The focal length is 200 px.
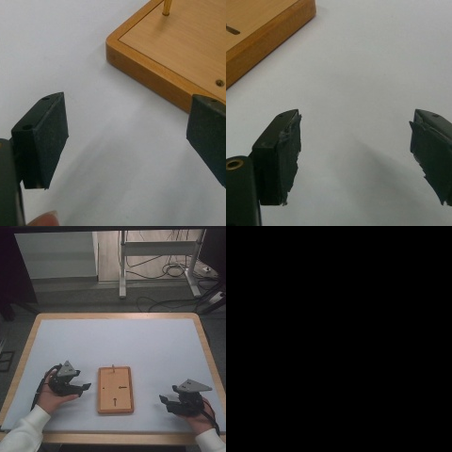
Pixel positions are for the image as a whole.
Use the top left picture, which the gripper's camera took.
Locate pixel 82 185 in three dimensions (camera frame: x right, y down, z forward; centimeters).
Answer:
(-1.8, 4.4, 12.3)

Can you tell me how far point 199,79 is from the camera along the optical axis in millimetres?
133

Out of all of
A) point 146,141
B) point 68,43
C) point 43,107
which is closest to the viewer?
point 43,107

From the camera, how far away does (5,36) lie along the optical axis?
0.189 m

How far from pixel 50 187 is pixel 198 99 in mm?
97

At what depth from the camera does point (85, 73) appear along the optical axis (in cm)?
16.8

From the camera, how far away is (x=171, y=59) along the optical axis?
14.2 centimetres

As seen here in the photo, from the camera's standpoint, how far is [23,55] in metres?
0.177

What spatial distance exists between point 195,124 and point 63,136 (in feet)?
0.212

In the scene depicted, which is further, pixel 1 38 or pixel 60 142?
pixel 1 38

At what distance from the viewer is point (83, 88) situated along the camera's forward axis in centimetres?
16.0

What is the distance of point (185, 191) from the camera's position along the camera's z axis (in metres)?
0.122

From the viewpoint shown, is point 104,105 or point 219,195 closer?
point 219,195

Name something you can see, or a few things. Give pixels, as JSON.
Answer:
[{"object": "thin brass pin", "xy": [167, 6]}]

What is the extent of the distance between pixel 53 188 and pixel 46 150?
5.3 centimetres

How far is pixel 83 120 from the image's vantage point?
5.72 inches

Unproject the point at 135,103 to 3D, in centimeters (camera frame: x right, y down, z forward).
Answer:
(1.7, -0.7, 15.4)

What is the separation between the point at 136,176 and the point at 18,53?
0.145 metres
